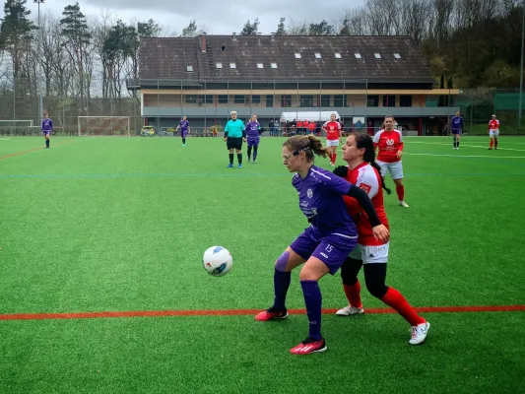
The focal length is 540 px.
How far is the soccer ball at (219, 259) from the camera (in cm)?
480.5
